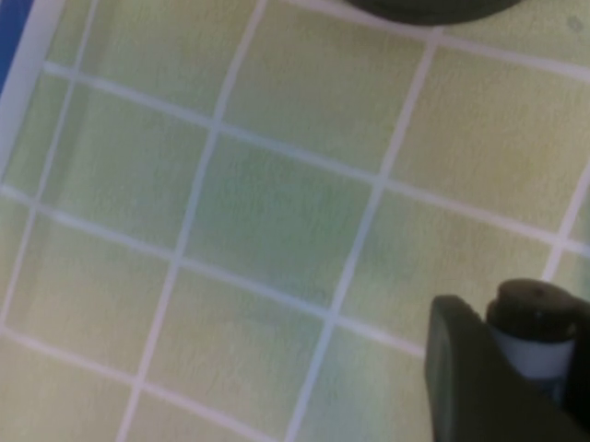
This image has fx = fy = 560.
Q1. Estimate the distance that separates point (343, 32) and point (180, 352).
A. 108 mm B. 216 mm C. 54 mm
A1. A. 108 mm

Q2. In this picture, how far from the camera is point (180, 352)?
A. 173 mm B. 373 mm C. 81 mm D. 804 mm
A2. A. 173 mm

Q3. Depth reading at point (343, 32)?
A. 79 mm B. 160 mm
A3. B. 160 mm

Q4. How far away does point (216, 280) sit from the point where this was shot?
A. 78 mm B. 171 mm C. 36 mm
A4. B. 171 mm

